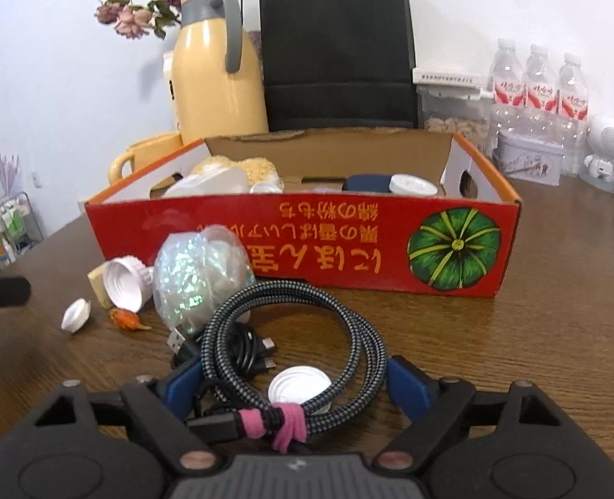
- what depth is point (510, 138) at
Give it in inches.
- 16.2 inches
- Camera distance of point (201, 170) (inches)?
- 13.2 inches
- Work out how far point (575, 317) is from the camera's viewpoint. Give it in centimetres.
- 17.6 centimetres
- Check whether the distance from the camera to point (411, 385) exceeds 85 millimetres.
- yes
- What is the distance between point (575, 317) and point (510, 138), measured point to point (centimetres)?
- 33.4 centimetres
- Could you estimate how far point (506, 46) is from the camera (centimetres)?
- 41.4 centimetres
